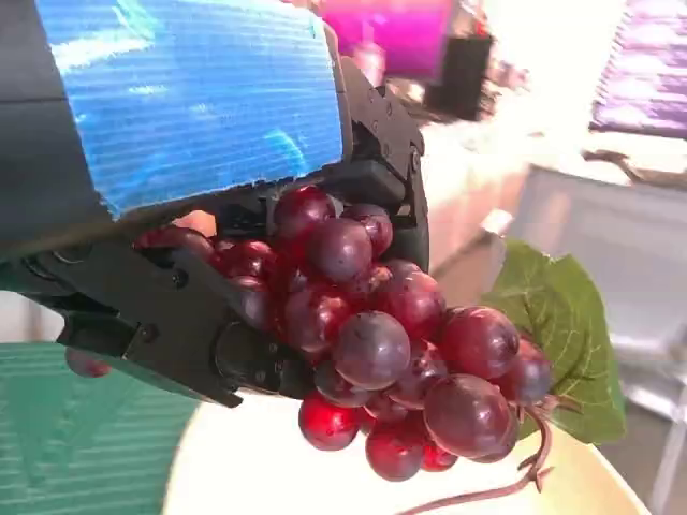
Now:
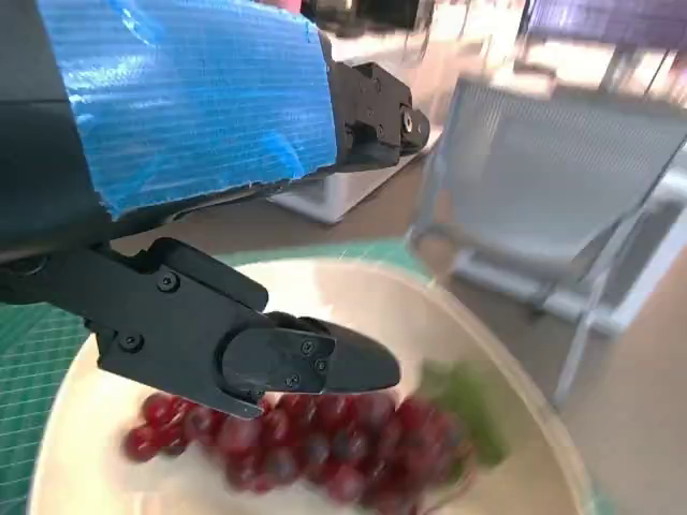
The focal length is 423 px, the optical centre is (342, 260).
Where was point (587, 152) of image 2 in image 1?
[672, 239]
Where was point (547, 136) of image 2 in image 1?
[626, 222]
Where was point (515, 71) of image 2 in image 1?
[587, 159]
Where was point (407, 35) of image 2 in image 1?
[470, 125]
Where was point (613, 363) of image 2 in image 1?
out of view
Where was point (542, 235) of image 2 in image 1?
[625, 323]
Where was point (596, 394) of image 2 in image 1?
out of view
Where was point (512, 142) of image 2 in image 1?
[587, 227]
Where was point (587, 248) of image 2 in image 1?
[680, 339]
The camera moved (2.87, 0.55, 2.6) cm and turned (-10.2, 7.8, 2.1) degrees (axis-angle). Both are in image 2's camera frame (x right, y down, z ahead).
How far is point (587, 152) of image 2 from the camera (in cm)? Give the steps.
Match in image 1: (672, 239)
Lens distortion: small
Corrected for the turn = (672, 239) rotated by (10.2, -7.8, -2.1) degrees = (593, 157)
Disparity in x = 593 − 587 = 6 px, too small to triangulate
Depth by eye ≈ 90.7 cm
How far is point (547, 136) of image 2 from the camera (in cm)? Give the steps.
Match in image 1: (626, 222)
Lens distortion: small
Corrected for the turn = (626, 222) rotated by (10.2, -7.8, -2.1) degrees = (554, 141)
Disparity in x = 554 − 547 = 7 px, too small to triangulate
Depth by eye ≈ 91.2 cm
